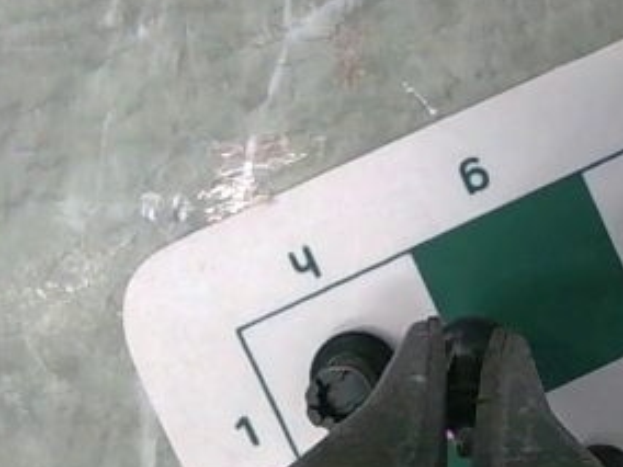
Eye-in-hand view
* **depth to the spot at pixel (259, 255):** 19.2 cm
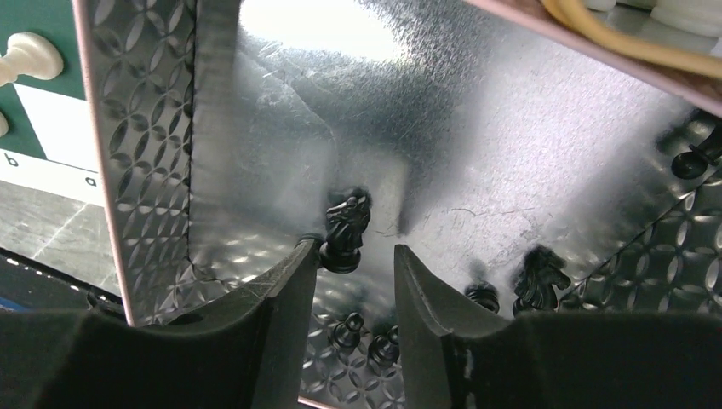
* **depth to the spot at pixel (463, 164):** 13.2 cm
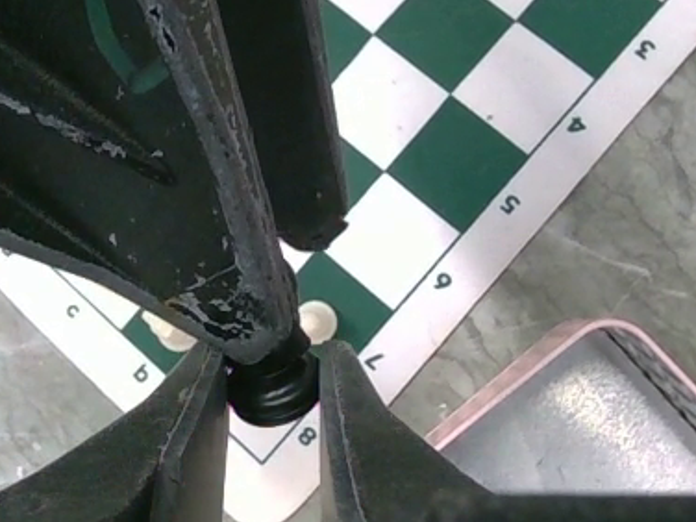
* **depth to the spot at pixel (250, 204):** 11.1 cm
